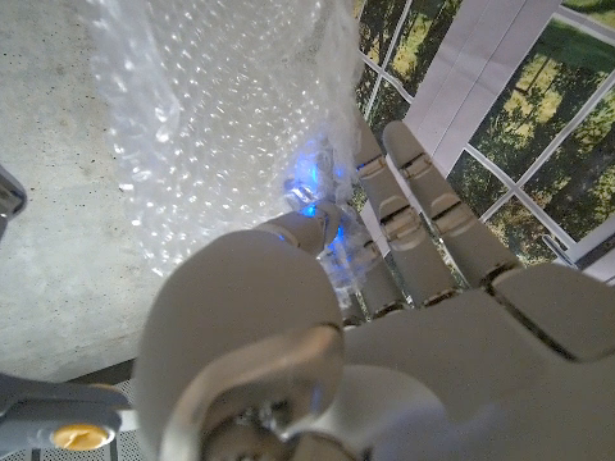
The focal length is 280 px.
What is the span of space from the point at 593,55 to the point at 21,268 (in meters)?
1.292

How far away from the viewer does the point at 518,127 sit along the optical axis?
0.420 meters

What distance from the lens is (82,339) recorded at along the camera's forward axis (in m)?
1.143

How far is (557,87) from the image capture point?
371 mm

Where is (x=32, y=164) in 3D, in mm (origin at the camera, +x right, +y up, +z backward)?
(-606, 134, -714)

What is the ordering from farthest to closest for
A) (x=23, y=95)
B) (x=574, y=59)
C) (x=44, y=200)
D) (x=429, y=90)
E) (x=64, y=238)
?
(x=64, y=238) → (x=44, y=200) → (x=23, y=95) → (x=429, y=90) → (x=574, y=59)

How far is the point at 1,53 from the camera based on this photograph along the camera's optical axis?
22.94 inches

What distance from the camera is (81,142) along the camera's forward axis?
2.384 feet

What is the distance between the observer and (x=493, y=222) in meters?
0.455

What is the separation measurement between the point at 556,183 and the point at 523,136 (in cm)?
8.6

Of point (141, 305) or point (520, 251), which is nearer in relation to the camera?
point (520, 251)

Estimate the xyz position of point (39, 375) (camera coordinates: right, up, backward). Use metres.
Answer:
(-0.987, -0.500, -1.171)

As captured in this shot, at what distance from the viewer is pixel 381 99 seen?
66.2cm

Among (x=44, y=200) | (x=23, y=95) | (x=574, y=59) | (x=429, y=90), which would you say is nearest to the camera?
(x=574, y=59)

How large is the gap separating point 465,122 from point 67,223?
0.995 metres

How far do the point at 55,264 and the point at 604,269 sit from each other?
123.9cm

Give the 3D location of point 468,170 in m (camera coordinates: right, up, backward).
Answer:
(0.299, 0.101, -0.498)

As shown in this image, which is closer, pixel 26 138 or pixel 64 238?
pixel 26 138

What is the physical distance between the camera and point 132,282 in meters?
1.075

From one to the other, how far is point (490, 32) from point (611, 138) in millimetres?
238

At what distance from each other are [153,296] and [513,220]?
1.203 meters

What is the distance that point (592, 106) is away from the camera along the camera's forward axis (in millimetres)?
341

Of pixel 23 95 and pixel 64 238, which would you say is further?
pixel 64 238
